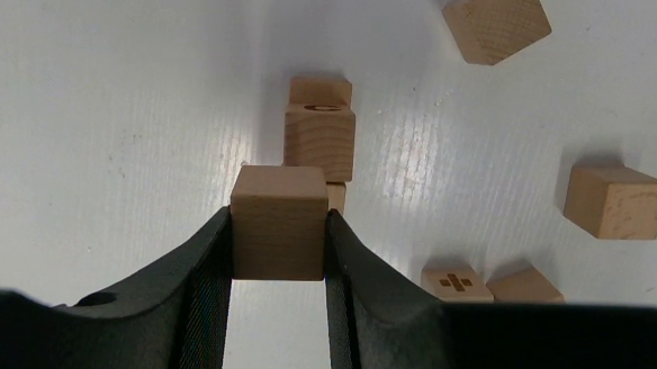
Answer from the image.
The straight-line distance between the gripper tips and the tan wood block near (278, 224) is 12 mm.
